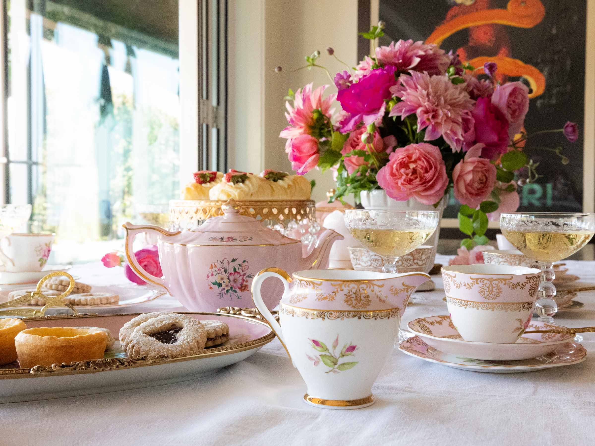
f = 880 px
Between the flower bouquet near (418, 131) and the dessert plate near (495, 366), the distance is 426 mm.
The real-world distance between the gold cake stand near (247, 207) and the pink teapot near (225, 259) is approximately 125 mm.
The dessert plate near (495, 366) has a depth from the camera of 767 mm.
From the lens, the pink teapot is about 978 mm away.
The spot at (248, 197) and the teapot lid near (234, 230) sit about 126 mm from each other.
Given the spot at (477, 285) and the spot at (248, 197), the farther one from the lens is the spot at (248, 197).
